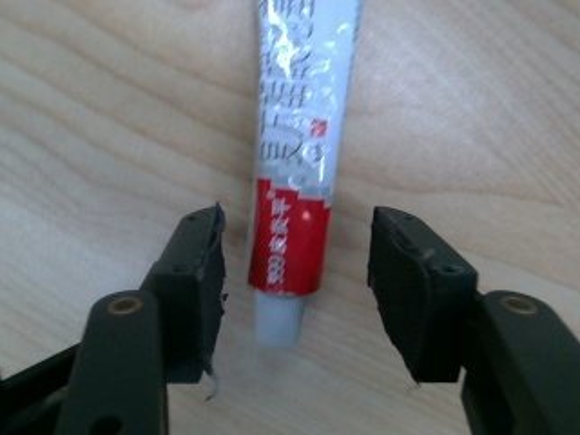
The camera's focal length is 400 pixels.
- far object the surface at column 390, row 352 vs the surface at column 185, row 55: the surface at column 390, row 352
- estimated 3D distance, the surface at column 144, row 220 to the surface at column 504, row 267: 112 millimetres
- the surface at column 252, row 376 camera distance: 132 millimetres
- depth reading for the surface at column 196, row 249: 74 millimetres
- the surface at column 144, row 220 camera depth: 113 millimetres
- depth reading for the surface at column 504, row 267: 128 millimetres
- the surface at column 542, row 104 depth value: 114 millimetres
